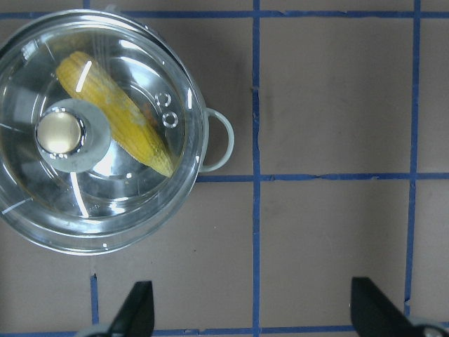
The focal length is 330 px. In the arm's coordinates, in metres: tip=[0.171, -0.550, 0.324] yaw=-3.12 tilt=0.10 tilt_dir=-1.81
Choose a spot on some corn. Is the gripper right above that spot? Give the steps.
Corn: at (131, 130)
Going straight down, the gripper lands at: (229, 205)
Gap right in the image ≈ -0.115 m
Gap up in the image ≈ 0.104 m
Image right, in the arm's axes = (cos(yaw), sin(yaw)) = (cos(-3.12), sin(-3.12)) = (-1.000, -0.022)
Image up, in the arm's axes = (-sin(yaw), cos(yaw)) = (0.022, -1.000)
Move = gap right × image right + gap up × image up = -0.115 × (-1.000, -0.022) + 0.104 × (0.022, -1.000) = (0.117, -0.101) m
Goal = tip + move = (0.171, -0.550) + (0.117, -0.101) = (0.288, -0.651) m
Distance to move = √(0.117² + (-0.101)²) = 0.155 m
Lined up (within 0.02 m)? 0.155 ≥ 0.02, so no
